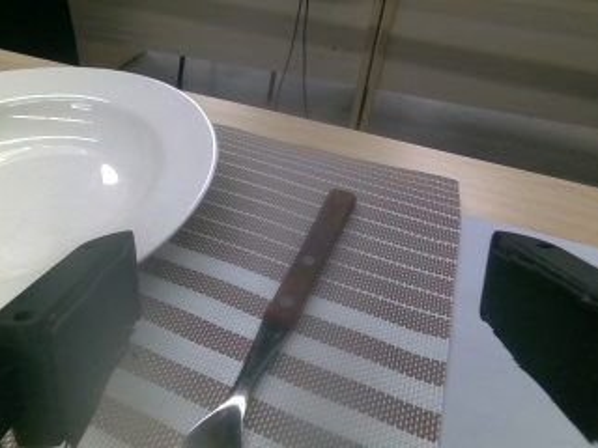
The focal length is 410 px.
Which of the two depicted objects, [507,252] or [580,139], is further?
[580,139]

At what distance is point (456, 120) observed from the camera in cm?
162.6

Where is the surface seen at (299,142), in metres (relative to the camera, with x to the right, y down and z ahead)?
(0.000, -0.064, 0.320)

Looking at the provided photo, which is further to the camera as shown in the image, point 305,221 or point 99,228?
point 305,221

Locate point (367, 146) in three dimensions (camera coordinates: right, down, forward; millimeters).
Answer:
(54, -62, 329)

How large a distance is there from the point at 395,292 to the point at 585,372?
12.2cm

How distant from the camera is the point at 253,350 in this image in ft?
0.547

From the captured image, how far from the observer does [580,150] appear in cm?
150.2

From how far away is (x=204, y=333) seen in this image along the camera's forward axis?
0.172 m

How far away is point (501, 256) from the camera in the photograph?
0.315 feet

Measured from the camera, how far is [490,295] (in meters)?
0.103

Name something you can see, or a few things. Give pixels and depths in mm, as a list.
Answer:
- dark brown wooden handle [309, 258]: 198 mm
- white round ceramic plate [19, 187]: 221 mm
- brown-and-white striped woven placemat [365, 308]: 189 mm

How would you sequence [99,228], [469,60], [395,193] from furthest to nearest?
[469,60], [395,193], [99,228]

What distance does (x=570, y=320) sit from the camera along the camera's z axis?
79mm

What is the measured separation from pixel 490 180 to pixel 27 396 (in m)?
0.310

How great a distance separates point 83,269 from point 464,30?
133.3cm

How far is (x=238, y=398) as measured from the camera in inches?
6.01

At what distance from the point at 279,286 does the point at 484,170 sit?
0.676ft
